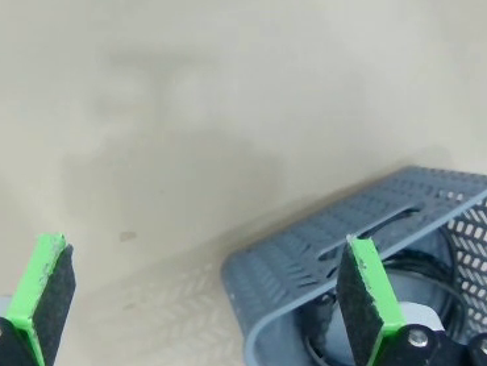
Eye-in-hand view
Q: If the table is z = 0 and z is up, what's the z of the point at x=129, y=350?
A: 0.0 cm
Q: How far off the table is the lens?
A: 35.6 cm
